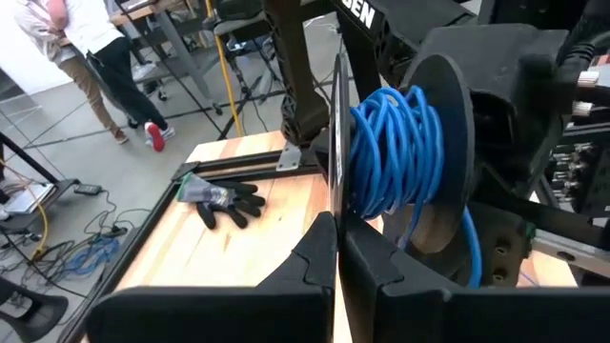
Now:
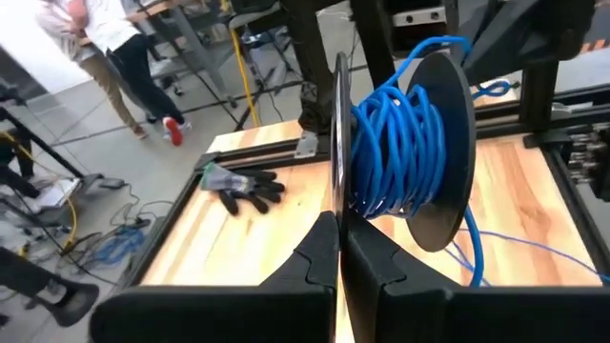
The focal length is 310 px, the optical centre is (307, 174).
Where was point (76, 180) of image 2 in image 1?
[49, 185]
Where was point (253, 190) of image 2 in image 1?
[232, 203]
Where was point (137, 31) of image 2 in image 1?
[120, 35]
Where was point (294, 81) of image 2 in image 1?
[280, 90]
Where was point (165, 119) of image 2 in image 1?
[147, 124]
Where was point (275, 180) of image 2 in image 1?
[256, 193]
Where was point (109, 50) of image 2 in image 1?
[89, 52]
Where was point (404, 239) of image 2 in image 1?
hidden
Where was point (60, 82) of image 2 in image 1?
[38, 83]
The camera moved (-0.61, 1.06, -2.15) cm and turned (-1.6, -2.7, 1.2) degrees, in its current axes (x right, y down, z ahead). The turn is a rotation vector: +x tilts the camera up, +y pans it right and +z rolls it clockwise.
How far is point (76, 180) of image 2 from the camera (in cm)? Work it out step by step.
Same point in image 1: (49, 185)
Lens distortion: small
With the camera's turn undone = (49, 185) rotated by (1.6, 2.7, -1.2) degrees = (73, 181)
Parallax in x = 73 - 76 = -3 px, too small to triangulate
Depth by eye: about 257.2 cm
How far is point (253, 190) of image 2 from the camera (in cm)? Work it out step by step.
Same point in image 1: (232, 203)
Lens distortion: small
With the camera's turn undone = (232, 203) rotated by (1.6, 2.7, -1.2) degrees = (248, 195)
Parallax in x = 248 - 253 = -5 px, too small to triangulate
Depth by eye: about 66.9 cm
